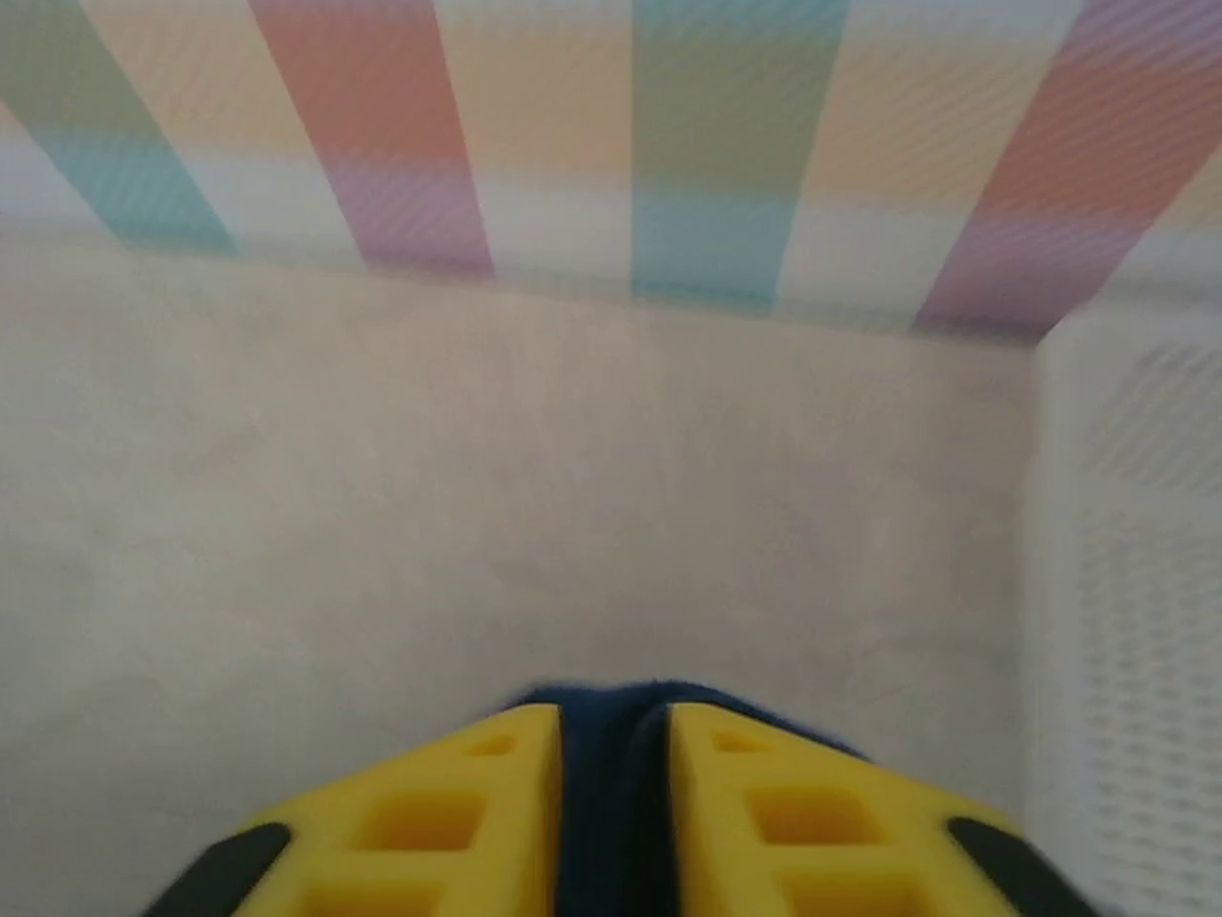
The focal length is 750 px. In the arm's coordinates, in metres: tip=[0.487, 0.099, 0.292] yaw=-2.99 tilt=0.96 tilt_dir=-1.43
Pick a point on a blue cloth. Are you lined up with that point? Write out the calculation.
Blue cloth: pixel (617, 870)
Spot straight below the gripper: (614, 748)
Error right in the picture ≈ 0.000 m
Error up in the picture ≈ -0.014 m
Picture right, in the arm's axes = (cos(yaw), sin(yaw)) = (cos(-2.99), sin(-2.99)) = (-0.989, -0.151)
Picture up, in the arm's axes = (-sin(yaw), cos(yaw)) = (0.151, -0.989)
Move = error right * picture right + error up * picture up = 0.000 * (-0.989, -0.151) + (-0.014) * (0.151, -0.989) = (-0.002, 0.014) m
New position = tip + move = (0.487, 0.099) + (-0.002, 0.014) = (0.485, 0.113) m
Length of the move = sqrt((-0.002)^2 + 0.014^2) = 0.014 m
Lined up (within 0.02 m)? 0.014 < 0.02, so yes
